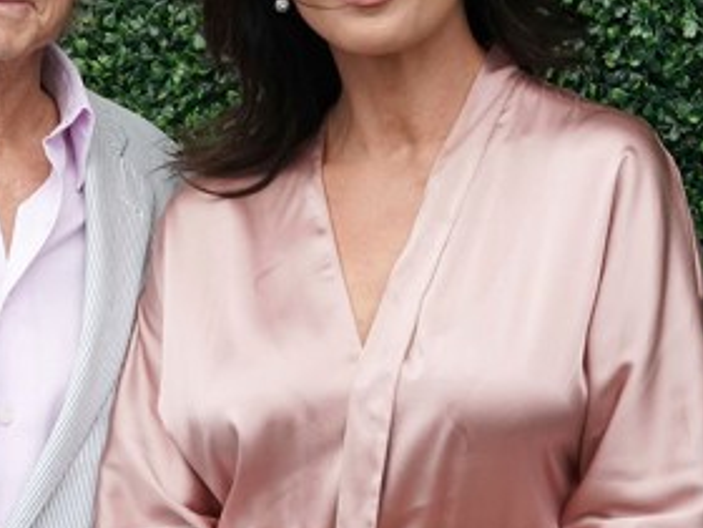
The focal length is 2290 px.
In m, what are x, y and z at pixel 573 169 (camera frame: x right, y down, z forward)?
(0.26, -0.11, 2.70)

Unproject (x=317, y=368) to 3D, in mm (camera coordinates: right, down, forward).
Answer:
(-40, 123, 2702)

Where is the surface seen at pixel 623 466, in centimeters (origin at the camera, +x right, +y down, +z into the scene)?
(31, 23, 261)

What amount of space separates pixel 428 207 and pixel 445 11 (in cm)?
25

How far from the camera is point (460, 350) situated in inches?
104

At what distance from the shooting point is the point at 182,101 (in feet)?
12.9

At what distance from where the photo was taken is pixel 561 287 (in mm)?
2627

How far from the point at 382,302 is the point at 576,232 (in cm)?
24

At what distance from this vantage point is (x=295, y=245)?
2.83m

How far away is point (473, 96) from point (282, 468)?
0.51 metres

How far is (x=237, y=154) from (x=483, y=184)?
14.6 inches

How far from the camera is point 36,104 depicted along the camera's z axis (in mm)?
2949

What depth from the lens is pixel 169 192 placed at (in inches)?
121

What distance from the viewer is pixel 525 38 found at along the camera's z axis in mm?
2855

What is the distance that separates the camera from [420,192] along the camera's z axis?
2.79m

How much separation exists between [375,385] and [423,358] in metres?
0.06

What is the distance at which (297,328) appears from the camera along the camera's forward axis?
275 centimetres

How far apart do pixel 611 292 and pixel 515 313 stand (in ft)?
0.36
